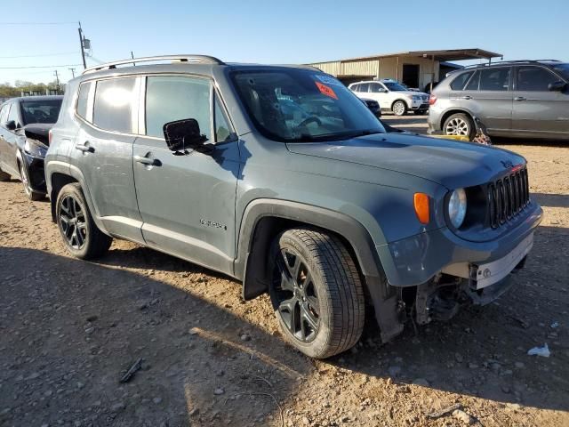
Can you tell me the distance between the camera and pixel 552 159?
934cm

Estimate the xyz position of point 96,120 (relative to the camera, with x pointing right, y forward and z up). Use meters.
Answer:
(-1.74, 4.41, 0.86)

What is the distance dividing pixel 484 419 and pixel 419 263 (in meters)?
0.89

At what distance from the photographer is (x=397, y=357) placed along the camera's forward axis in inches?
120

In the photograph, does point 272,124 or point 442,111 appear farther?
point 442,111

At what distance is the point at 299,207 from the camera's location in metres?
2.74

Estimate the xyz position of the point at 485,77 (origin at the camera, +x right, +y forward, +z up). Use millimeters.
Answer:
(4522, 10695, 3044)

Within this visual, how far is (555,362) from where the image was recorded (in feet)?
9.52

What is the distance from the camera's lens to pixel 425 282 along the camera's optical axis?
254cm

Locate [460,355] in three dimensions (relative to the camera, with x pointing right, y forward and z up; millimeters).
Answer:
(1116, 3027, -901)

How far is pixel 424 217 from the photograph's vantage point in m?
2.42

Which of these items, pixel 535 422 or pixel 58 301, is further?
pixel 58 301

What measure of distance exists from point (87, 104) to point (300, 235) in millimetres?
2900

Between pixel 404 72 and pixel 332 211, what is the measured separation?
3733 cm

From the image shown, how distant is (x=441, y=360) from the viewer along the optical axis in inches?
117

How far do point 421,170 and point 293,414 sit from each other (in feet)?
4.87

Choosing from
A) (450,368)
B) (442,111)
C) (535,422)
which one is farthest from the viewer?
(442,111)

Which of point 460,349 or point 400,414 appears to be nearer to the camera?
point 400,414

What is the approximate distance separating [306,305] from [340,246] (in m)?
0.48

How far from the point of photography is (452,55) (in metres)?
32.2

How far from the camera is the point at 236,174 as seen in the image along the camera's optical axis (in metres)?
3.11

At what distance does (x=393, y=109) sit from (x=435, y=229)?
20849 millimetres

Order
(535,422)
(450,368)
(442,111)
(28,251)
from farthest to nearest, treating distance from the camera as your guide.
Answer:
1. (442,111)
2. (28,251)
3. (450,368)
4. (535,422)
